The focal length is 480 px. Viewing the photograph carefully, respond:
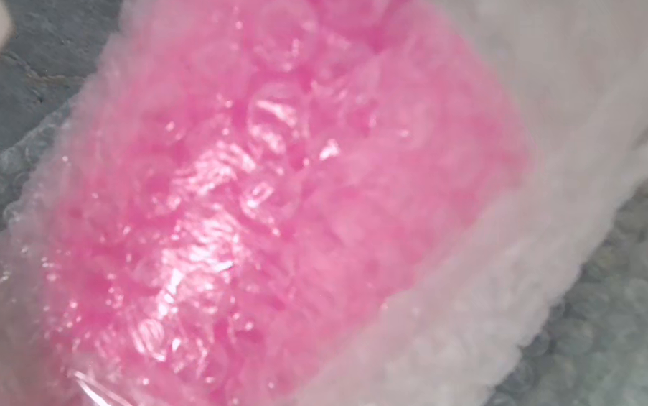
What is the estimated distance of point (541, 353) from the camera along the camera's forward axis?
0.159 meters

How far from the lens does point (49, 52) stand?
0.513 feet

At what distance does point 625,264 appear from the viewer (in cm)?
16.3

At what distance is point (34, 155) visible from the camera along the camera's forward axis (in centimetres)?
15.3

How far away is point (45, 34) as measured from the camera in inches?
6.18

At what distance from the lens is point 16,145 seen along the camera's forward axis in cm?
15.2

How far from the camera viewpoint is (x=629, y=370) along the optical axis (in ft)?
0.526

